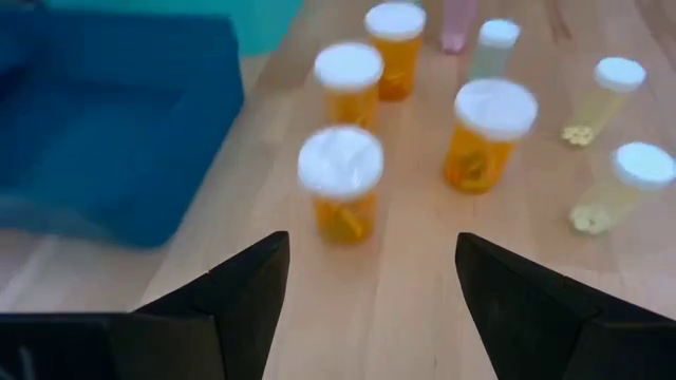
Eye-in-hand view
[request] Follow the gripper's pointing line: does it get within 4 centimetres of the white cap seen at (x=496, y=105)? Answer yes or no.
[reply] no
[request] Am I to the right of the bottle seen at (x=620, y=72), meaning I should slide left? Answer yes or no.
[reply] no
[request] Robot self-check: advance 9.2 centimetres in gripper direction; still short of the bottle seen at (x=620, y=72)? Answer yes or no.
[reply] yes
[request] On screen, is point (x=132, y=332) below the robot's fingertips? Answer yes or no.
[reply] Yes.
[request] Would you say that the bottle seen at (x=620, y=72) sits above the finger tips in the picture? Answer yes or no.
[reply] Yes.
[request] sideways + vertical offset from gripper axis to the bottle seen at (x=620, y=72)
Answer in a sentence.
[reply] Aligning the claw with the bottle seen at (x=620, y=72) in the tool frame takes 17 centimetres to the right and 5 centimetres up.
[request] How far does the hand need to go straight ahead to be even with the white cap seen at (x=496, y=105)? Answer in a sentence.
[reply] Looking down the gripper's axis, the fingertips are behind the white cap seen at (x=496, y=105) by 11 centimetres.
